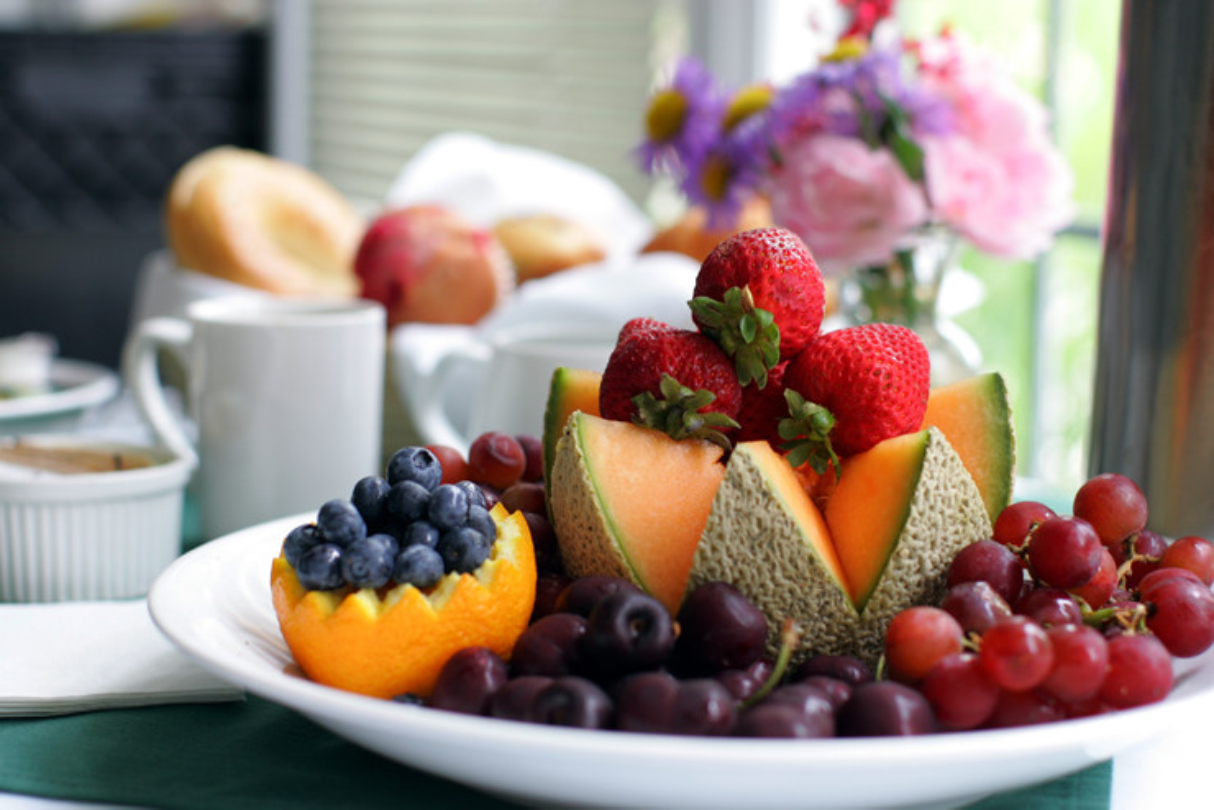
How wide is the white ceramic mug at <268, 402>, for grasping purposes? Answer in centimetres. Answer: 11.1 centimeters
What's the distance to the white ceramic mug at <268, 402> from the camera position? Answer in centimetres. Answer: 90.2 centimeters
Figure out the length of the bread roll at <263, 223>. Answer in centimetres. Answer: 12.4 centimeters
For a two-finger grasp, how wide is the strawberry at <760, 299>? Answer in centimetres. Answer: 4.1 centimeters
What would the orange peel bowl at <409, 618> measure tip to tip? Answer in centimetres. Answer: 7.3 centimeters
